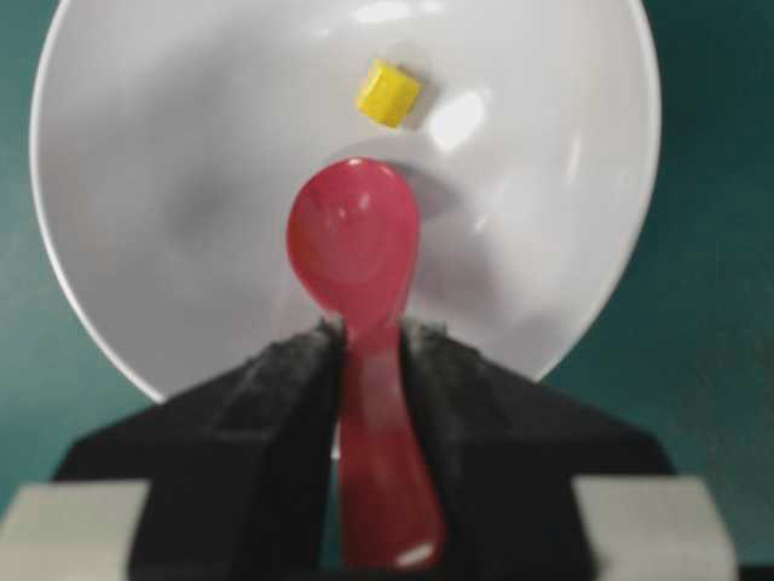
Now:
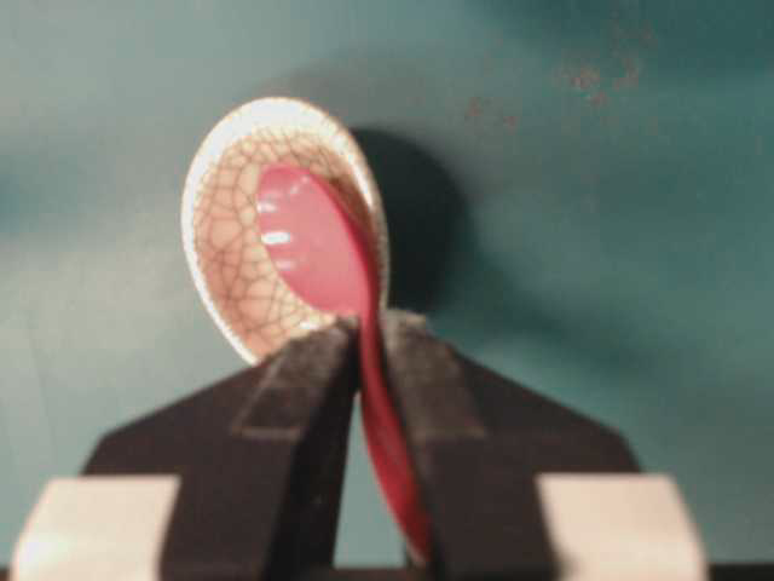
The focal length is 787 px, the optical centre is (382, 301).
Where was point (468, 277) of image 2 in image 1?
out of view
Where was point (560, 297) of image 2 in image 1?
out of view
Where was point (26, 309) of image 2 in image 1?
out of view
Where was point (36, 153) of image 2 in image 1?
out of view
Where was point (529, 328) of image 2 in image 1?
out of view
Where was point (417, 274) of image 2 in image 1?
out of view
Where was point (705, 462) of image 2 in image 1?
out of view
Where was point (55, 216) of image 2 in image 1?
out of view
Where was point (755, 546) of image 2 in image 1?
out of view
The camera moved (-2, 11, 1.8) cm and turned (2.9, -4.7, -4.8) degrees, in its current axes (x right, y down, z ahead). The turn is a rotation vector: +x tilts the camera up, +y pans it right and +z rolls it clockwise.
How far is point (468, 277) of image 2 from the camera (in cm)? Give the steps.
Same point in image 1: out of view, so can't triangulate
Depth: about 20.9 cm
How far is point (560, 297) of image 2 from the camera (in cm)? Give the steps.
Same point in image 1: out of view, so can't triangulate
Depth: about 20.2 cm
